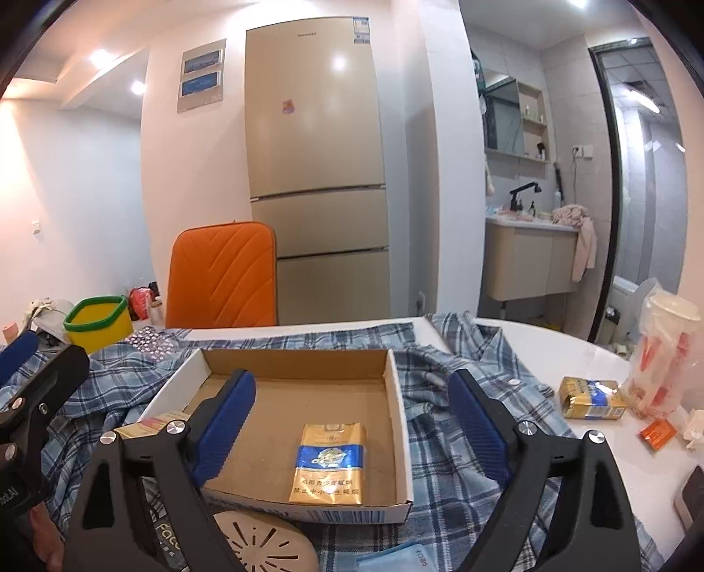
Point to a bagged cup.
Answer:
(665, 352)

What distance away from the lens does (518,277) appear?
1.22 meters

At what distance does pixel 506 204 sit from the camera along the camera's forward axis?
58.35 inches

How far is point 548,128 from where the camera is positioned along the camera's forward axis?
1.26 m

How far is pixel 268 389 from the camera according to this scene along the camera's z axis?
0.29 meters

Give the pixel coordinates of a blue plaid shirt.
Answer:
(462,423)

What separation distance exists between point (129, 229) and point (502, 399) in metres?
3.49

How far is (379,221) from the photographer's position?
3.291ft

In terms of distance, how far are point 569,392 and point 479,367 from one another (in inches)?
4.48

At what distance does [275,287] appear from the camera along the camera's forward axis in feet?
1.54

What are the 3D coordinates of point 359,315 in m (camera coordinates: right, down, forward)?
(0.032, 0.078, 1.135)

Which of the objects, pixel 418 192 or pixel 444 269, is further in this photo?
pixel 418 192

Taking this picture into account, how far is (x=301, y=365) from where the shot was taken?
0.987ft

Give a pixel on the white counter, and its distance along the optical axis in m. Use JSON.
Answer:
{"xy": [550, 348], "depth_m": 0.322}

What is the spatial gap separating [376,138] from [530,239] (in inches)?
35.30

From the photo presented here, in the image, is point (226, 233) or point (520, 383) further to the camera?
point (226, 233)

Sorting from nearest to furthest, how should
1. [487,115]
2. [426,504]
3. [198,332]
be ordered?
[426,504]
[198,332]
[487,115]

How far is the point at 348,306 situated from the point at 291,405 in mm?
854

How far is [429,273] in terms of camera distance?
50.86 inches

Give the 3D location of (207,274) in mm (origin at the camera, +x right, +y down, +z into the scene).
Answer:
(-311, -48, 520)
